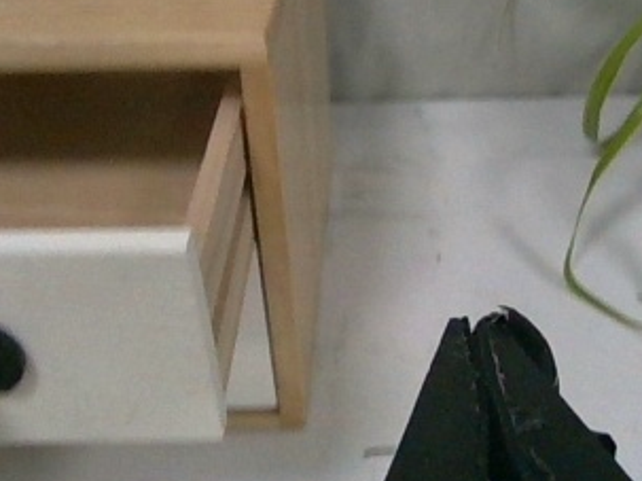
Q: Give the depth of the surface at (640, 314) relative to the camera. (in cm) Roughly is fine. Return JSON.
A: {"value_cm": 48}
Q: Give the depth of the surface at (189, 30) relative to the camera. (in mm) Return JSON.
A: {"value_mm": 302}
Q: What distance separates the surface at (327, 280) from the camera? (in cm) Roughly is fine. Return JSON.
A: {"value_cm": 53}
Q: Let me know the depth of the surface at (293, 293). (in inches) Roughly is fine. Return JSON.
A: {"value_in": 15}
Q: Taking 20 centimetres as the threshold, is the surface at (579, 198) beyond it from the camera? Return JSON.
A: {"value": true}
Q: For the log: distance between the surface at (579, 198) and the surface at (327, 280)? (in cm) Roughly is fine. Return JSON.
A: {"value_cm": 19}
